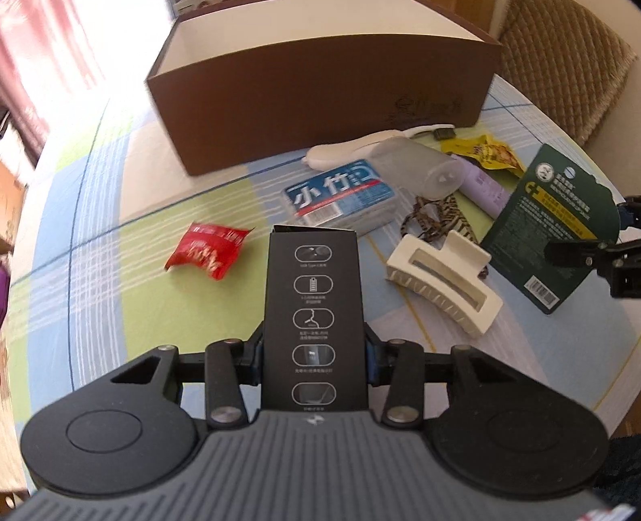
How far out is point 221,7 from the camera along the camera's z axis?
295 mm

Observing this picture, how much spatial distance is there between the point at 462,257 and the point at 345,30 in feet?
1.351

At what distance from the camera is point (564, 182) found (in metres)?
0.153

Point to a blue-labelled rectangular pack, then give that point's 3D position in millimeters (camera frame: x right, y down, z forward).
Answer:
(341, 195), at (16, -49, 225)

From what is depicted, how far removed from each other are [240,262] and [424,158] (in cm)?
17.2

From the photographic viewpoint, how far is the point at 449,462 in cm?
4.4

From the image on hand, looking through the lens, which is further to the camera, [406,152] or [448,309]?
[406,152]

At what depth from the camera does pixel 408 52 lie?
21.0cm

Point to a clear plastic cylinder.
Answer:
(418, 167)

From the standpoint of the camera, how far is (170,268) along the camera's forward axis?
0.768 ft

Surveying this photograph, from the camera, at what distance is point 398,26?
0.375 metres

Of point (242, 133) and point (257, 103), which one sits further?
point (242, 133)

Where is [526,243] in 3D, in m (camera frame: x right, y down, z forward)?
(0.156, -0.012, 0.190)

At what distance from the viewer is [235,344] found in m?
0.102

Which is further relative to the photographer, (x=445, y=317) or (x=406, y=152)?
(x=406, y=152)

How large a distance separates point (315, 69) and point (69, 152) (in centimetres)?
41.1

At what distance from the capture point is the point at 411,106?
10.55 inches

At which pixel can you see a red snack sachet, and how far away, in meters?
[208, 252], 0.209 meters

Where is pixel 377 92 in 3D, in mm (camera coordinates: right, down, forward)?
(53, -155, 245)

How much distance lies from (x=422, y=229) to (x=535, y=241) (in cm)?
9.2
